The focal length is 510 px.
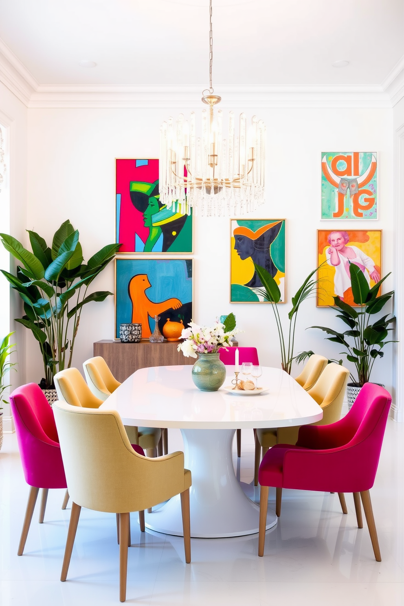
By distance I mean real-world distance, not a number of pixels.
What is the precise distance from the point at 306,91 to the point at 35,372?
4.12 metres

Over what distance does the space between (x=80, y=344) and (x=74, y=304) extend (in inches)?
17.1

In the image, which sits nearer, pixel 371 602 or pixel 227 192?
pixel 371 602

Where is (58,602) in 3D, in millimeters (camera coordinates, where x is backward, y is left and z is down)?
(-2098, 596, 1240)

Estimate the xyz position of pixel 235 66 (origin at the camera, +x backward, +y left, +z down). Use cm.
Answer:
(-481, -32, -224)

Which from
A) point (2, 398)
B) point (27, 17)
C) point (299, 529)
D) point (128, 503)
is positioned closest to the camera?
point (128, 503)

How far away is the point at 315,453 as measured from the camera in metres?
2.35

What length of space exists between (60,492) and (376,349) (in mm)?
3566

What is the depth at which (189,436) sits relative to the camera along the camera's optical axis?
9.41 feet

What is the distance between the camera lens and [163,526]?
2.75 metres

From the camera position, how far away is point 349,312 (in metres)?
5.08

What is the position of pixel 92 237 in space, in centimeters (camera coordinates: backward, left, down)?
(-544, 118, -70)

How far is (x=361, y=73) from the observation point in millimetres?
4980

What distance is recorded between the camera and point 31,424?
2.42 m

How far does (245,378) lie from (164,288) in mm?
2448

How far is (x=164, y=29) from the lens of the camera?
162 inches

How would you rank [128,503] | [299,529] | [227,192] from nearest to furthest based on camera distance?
[128,503], [299,529], [227,192]

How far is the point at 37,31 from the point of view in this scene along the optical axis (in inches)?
164

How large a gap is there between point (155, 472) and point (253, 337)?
3396 mm

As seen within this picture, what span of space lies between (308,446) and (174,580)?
1076 mm

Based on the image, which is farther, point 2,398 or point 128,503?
point 2,398

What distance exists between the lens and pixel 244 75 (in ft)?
16.5

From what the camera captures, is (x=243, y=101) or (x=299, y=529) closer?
(x=299, y=529)
